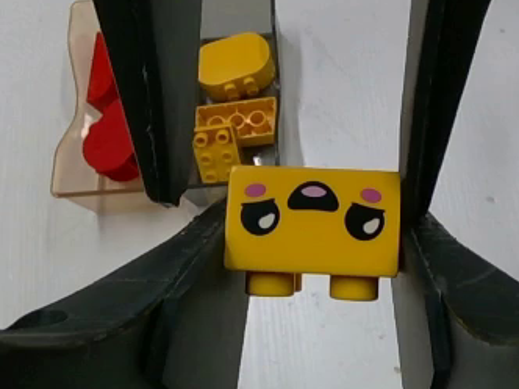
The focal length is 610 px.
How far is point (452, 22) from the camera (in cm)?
9.9
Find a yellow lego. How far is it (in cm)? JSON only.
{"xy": [314, 219], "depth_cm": 11.1}
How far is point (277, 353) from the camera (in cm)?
43.9
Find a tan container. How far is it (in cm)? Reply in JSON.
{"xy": [75, 172], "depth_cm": 45.1}
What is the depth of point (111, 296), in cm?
8.5
